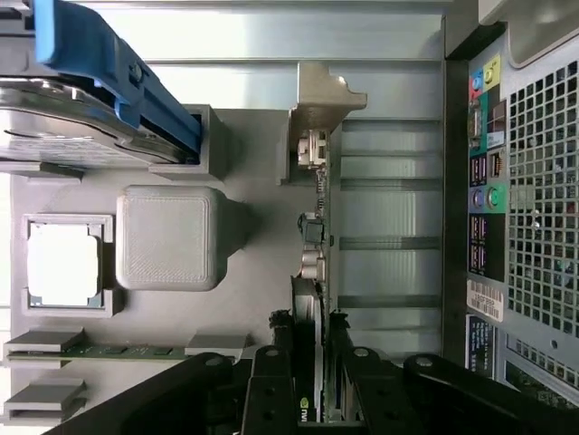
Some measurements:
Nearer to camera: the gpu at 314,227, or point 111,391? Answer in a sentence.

Of the gpu at 314,227 and point 111,391, the camera is closer to the gpu at 314,227.

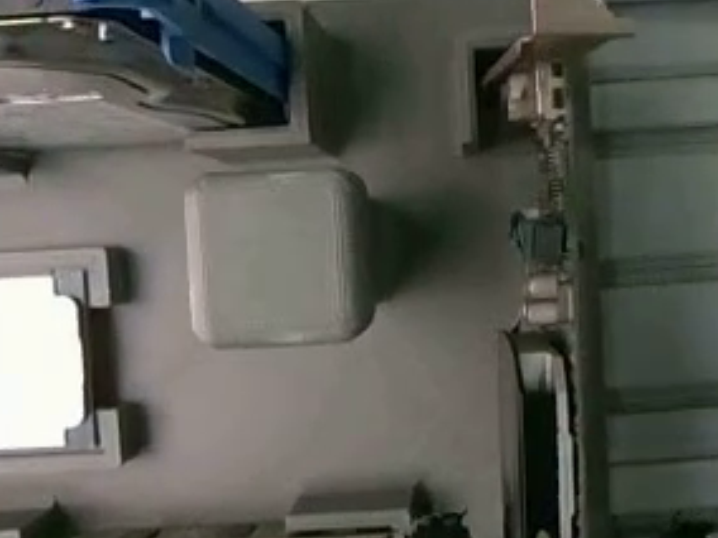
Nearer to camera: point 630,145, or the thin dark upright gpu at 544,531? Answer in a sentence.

Of point 630,145 and the thin dark upright gpu at 544,531, the camera is closer to the thin dark upright gpu at 544,531.

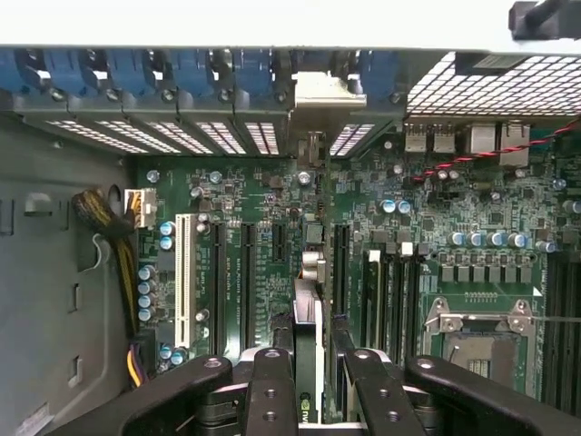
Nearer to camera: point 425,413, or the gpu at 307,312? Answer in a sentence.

Of point 425,413 and the gpu at 307,312, the camera is closer to point 425,413.

